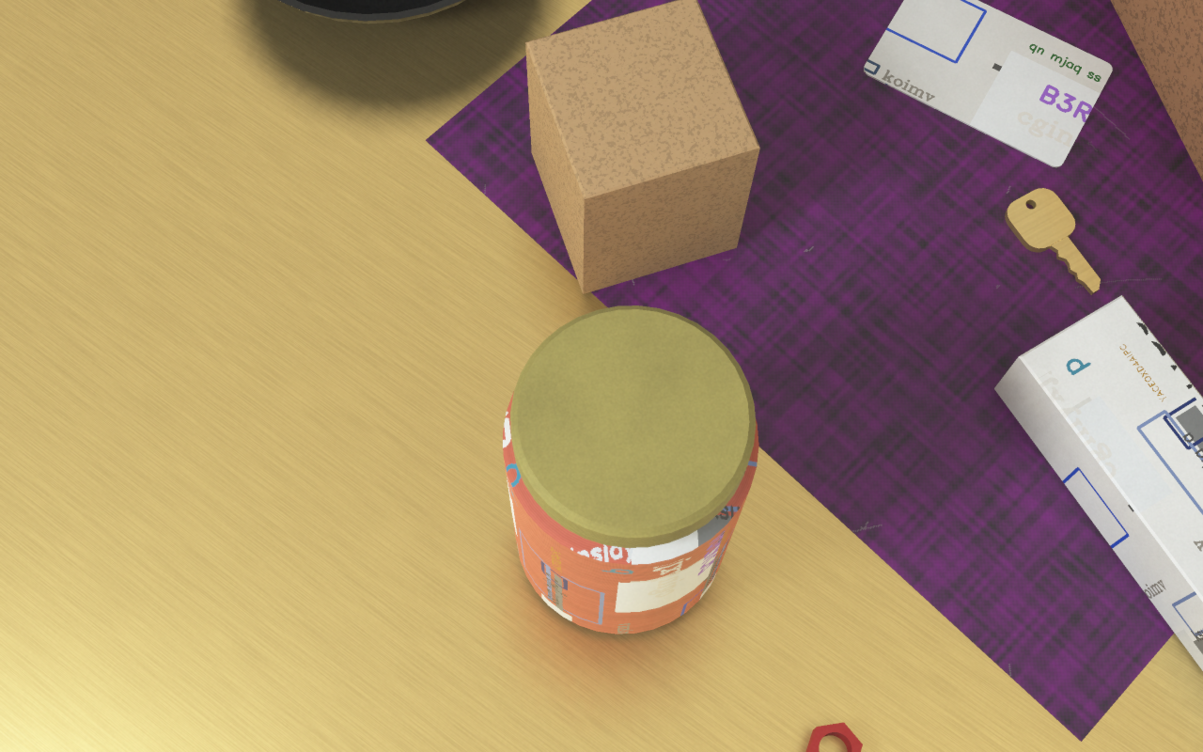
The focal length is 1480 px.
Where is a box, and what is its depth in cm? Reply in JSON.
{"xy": [639, 142], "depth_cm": 48.6}
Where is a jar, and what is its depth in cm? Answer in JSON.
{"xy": [628, 465], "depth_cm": 39.6}
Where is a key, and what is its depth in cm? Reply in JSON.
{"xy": [1050, 232], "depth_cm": 55.9}
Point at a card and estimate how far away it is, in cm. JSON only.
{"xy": [991, 73], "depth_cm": 58.6}
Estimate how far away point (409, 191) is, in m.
0.565
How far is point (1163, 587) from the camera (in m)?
0.500
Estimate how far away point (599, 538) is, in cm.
39.7
